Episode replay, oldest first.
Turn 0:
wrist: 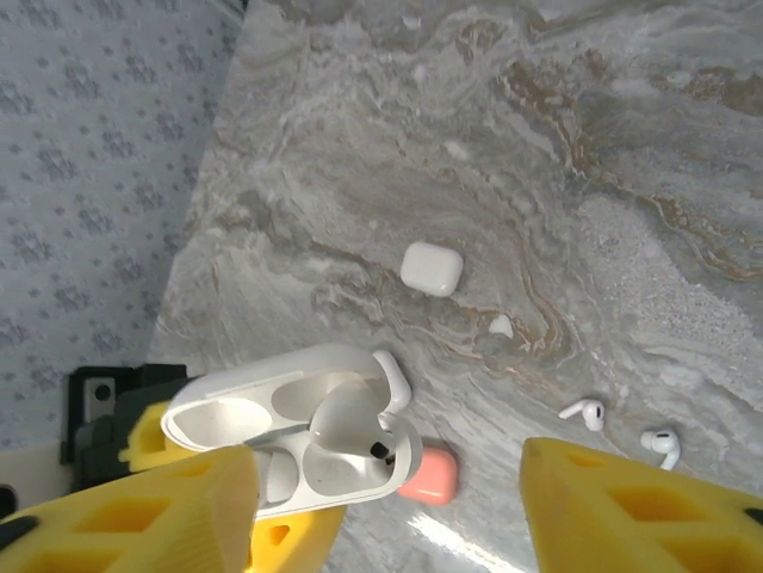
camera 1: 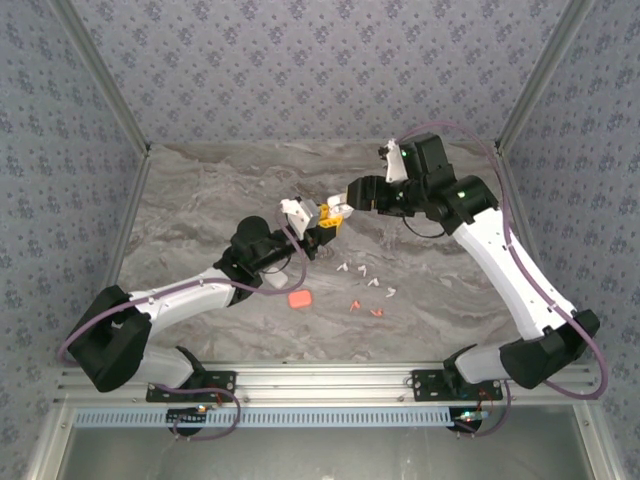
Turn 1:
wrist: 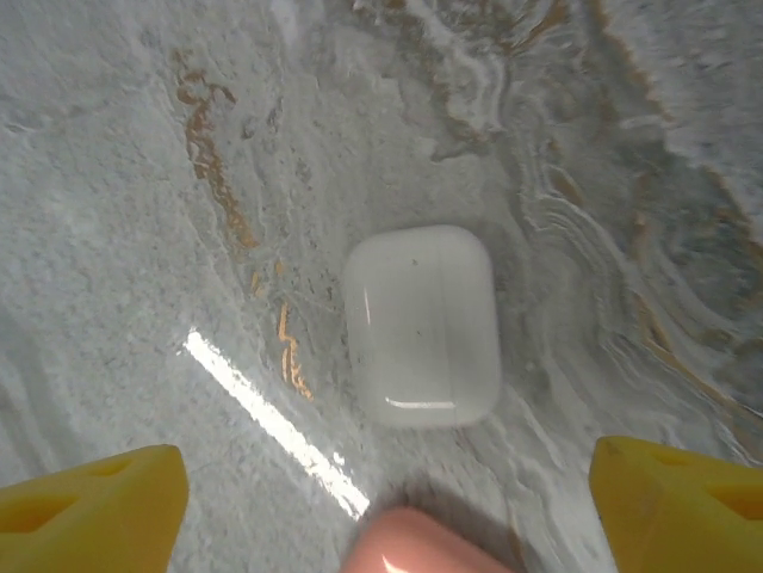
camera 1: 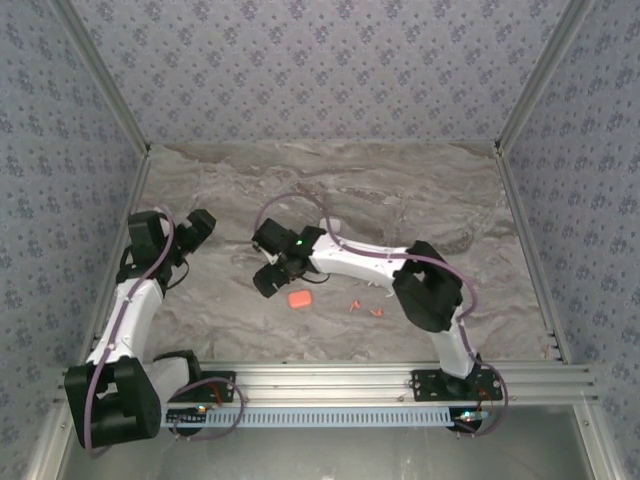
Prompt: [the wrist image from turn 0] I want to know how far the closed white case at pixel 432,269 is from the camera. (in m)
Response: It's about 0.424 meters away.

